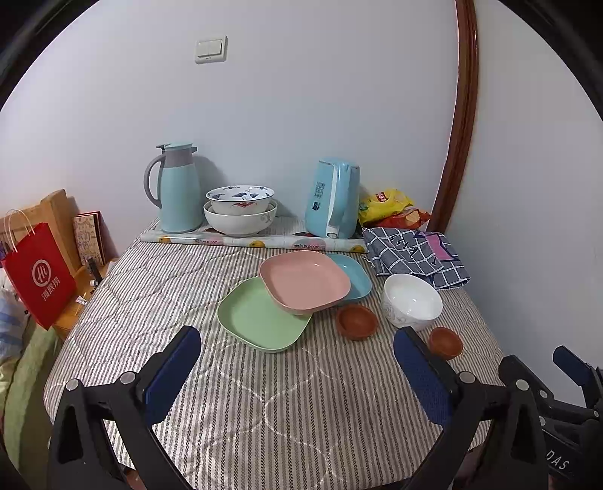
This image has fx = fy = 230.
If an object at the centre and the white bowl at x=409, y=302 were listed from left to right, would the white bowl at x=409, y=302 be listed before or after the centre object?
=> after
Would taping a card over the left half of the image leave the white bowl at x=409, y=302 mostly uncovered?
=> yes
